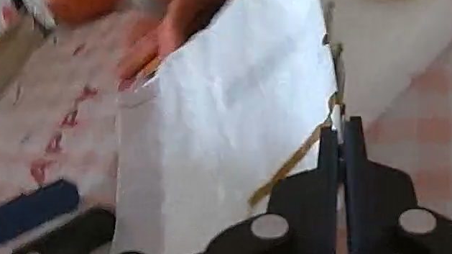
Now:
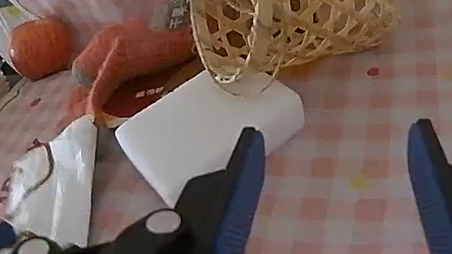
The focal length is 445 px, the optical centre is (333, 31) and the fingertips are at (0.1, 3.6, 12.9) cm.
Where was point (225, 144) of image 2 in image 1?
[378, 54]
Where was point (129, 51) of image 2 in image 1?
out of view
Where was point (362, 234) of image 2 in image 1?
out of view
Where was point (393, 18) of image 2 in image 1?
out of view
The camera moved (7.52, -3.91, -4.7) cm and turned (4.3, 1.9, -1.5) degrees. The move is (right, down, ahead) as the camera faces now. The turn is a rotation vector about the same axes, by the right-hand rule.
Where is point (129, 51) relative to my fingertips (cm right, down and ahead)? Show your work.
Match in image 1: out of view, so can't triangulate
Depth by eye ≈ 31.6 cm
Right of the camera ≈ -15.7 cm
Down from the camera ≈ 1.5 cm
From the fingertips = (right, down, depth) - fingertips = (-15.7, 1.5, 31.6) - (0.1, 3.6, 12.9) = (-15.8, -2.1, 18.7) cm
If I closed now, would that point be between the fingertips? no
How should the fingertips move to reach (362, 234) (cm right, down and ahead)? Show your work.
Match in image 1: out of view, so can't triangulate
Depth by eye ≈ 20.6 cm
Right of the camera ≈ 1.4 cm
Down from the camera ≈ 10.1 cm
From the fingertips = (right, down, depth) - fingertips = (1.4, 10.1, 20.6) - (0.1, 3.6, 12.9) = (1.3, 6.5, 7.7) cm
If I closed now, would that point be between the fingertips? no
